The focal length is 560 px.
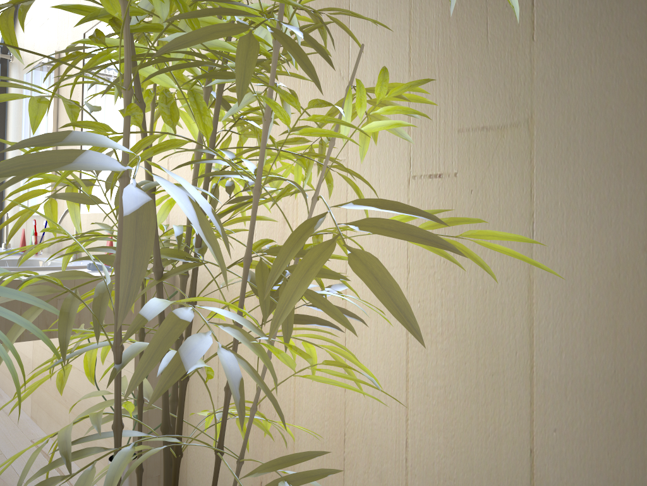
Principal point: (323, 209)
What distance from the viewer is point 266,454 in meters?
1.46

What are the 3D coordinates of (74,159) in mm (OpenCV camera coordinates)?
(-162, -33, 363)

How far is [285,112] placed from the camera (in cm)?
59

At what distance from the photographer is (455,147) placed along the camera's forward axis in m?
1.04

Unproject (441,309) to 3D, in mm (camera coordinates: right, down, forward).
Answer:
(224, 188, 1056)

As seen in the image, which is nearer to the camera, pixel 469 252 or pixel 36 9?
pixel 469 252

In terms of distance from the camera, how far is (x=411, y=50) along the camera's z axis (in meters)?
1.13

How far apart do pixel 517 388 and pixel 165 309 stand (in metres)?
1.26

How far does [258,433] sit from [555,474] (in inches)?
32.8

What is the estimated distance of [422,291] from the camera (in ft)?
3.58

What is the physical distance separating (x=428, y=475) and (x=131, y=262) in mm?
925

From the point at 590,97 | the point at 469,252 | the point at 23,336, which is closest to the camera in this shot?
the point at 469,252

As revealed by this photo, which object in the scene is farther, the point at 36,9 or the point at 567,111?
the point at 36,9

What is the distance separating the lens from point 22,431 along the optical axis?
8.25ft

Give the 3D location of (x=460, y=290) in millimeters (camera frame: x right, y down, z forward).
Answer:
(252, 148, 1025)

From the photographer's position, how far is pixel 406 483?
1106 mm

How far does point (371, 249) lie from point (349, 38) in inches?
19.0

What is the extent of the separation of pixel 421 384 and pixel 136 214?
33.8 inches

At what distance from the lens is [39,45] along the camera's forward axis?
3.28 metres

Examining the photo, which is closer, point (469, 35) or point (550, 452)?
point (550, 452)

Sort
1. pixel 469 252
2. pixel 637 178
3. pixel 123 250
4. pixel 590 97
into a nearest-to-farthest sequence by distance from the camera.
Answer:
pixel 123 250
pixel 469 252
pixel 637 178
pixel 590 97

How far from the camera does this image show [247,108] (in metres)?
0.93

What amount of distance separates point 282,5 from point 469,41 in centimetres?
53
